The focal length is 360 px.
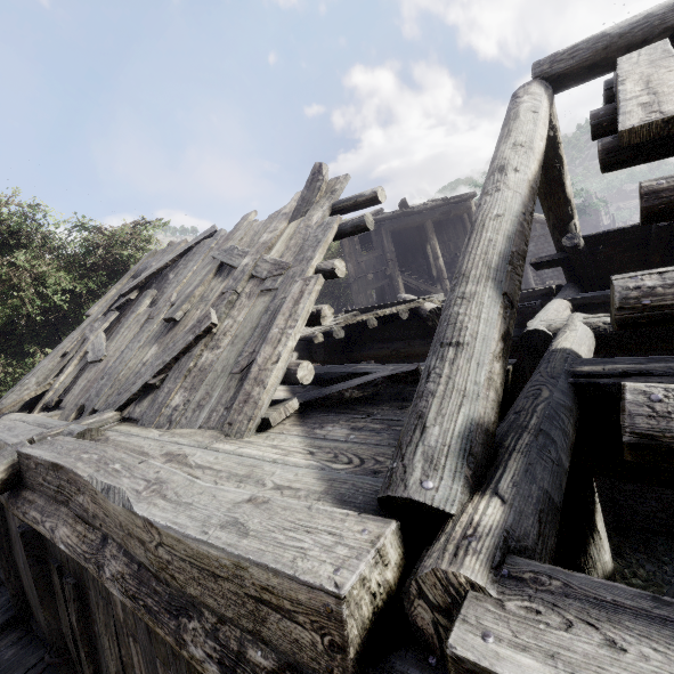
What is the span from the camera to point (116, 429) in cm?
440

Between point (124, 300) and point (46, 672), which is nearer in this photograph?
point (46, 672)

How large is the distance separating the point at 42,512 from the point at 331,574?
352 centimetres

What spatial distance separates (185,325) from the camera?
552 centimetres

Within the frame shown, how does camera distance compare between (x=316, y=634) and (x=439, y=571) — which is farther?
(x=316, y=634)

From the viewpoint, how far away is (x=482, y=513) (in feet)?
4.56

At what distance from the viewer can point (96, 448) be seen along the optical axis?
3.45m

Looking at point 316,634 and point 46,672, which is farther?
point 46,672

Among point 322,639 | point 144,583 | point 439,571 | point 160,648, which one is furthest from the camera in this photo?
point 160,648

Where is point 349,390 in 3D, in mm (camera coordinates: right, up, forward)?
(116, -498, 3414)

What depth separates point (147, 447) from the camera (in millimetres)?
3500

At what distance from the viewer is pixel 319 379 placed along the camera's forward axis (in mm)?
4534

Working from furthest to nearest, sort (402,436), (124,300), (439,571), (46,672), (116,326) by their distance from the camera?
(124,300), (116,326), (46,672), (402,436), (439,571)

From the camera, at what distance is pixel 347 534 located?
1.53m

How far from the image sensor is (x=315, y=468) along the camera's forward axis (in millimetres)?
2403

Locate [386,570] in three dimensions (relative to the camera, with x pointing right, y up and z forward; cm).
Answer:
(19, -91, 145)

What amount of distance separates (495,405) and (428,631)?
1.01 m

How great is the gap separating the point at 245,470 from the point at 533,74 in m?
5.40

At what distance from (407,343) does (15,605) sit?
805 cm

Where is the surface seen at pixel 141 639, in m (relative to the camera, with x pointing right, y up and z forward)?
(-1.41, -2.19, 2.69)

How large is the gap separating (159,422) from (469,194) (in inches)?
716

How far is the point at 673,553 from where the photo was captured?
820 centimetres

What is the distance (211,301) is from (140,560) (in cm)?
384
